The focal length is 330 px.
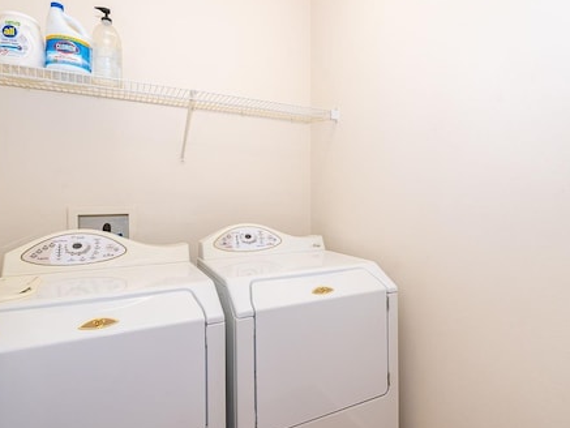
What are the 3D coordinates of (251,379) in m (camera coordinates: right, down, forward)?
(-0.11, 0.57, 1.17)

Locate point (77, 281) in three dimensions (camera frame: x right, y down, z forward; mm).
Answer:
(-762, 244, 1274)

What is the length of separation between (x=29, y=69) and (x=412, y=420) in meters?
2.28

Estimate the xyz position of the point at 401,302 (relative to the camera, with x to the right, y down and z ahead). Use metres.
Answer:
(0.58, 0.44, 1.64)

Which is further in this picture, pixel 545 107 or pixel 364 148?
pixel 364 148

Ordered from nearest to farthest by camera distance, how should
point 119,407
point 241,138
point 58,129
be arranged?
1. point 119,407
2. point 58,129
3. point 241,138

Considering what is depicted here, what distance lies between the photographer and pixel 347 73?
1897mm

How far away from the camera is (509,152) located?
1.16 metres

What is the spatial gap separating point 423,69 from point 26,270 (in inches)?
73.1

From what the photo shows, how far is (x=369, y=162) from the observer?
69.6 inches

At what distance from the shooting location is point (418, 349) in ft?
5.11

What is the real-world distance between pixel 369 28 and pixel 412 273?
4.30 ft

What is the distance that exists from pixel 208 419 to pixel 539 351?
1143 mm

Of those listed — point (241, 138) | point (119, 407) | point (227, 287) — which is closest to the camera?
point (119, 407)

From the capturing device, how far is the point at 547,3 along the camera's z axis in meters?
1.02

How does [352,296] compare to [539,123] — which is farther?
[352,296]

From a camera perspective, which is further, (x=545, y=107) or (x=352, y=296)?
(x=352, y=296)

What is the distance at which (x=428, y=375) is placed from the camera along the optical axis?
4.97 feet

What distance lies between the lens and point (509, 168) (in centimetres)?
116

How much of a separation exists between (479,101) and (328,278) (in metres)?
0.94

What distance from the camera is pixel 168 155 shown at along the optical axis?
1860 mm

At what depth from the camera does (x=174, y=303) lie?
1.14 metres

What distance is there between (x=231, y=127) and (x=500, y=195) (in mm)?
1472
